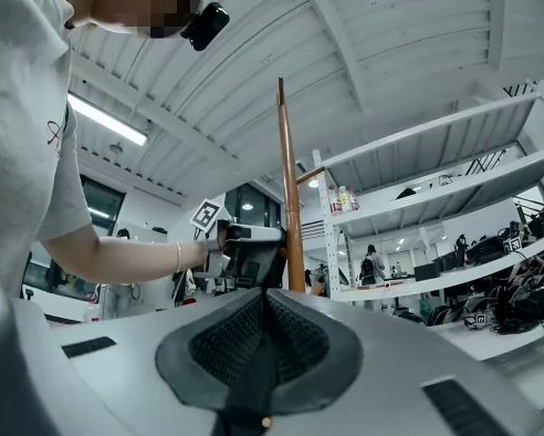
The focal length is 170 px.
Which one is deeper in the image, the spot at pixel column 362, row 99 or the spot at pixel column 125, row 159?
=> the spot at pixel column 125, row 159
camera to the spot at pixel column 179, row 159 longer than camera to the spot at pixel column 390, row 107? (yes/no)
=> yes
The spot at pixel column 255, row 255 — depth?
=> 0.32 meters
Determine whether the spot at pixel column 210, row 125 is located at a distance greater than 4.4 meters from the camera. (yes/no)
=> no
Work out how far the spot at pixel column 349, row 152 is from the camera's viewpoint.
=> 1.02 meters
